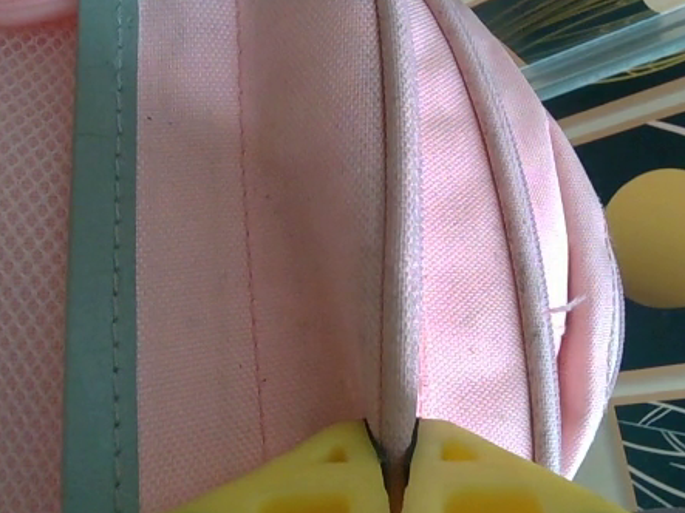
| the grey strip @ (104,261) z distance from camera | 106 mm |
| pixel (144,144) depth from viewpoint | 115 mm |
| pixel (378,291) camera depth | 98 mm |
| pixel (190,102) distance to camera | 120 mm |
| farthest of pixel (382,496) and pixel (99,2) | Pixel (99,2) |
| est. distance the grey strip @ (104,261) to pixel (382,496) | 63 mm |
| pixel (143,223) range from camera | 112 mm |
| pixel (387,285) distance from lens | 97 mm |
